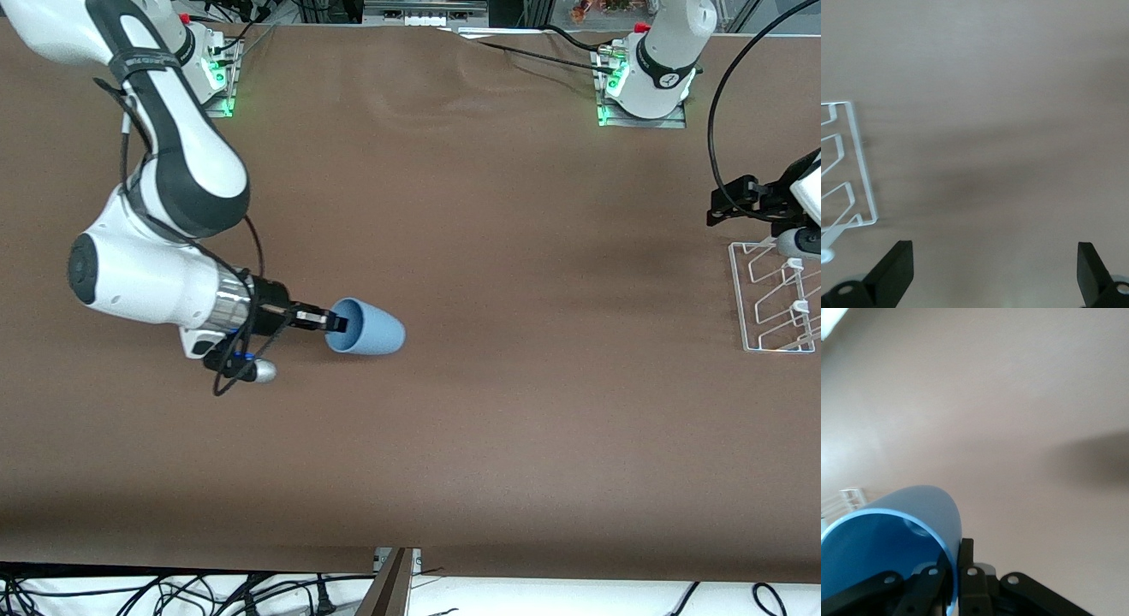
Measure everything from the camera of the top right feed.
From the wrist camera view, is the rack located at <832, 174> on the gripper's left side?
yep
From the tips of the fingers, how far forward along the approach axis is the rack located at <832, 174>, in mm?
323 mm or so.
